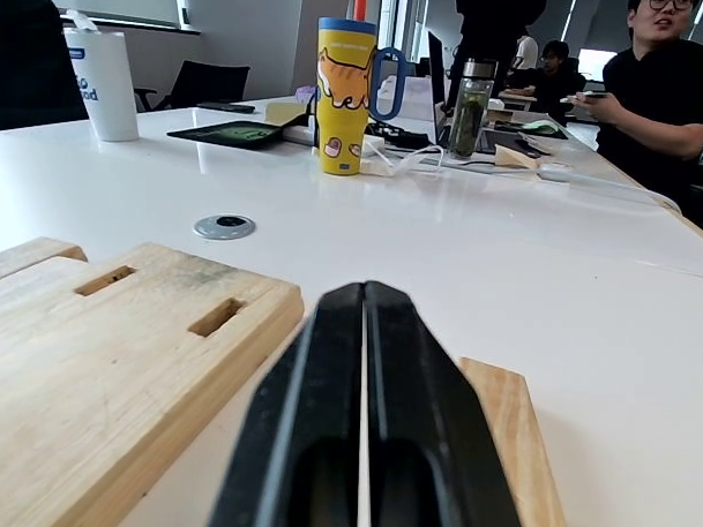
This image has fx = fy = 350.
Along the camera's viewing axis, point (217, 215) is 15.3 inches out.
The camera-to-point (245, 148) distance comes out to 26.7 inches.
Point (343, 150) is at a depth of 22.1 inches.
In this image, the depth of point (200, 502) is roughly 5.3 inches.
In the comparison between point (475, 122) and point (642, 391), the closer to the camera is point (642, 391).
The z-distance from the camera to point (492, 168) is 27.5 inches.
